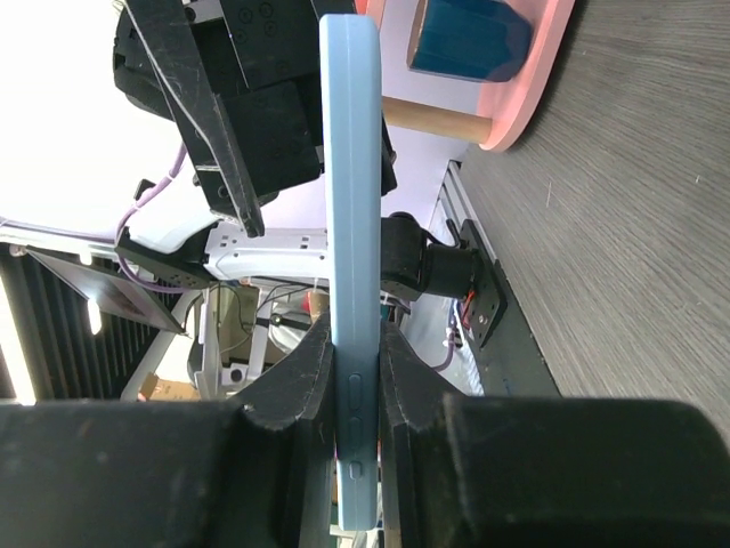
Measure how far the point at [462, 209] and the phone seen at [348, 206] are from each other. A straight line from the point at [462, 209] to the phone seen at [348, 206] would be 60 centimetres long.
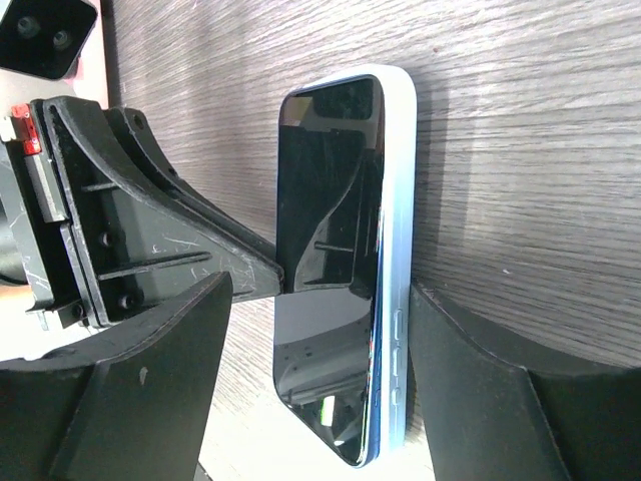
Measure how far the point at [623, 330] and the phone seen at [336, 302] are from each other. A straight line from the point at [623, 330] to the phone seen at [336, 302] would be 9 centimetres long.
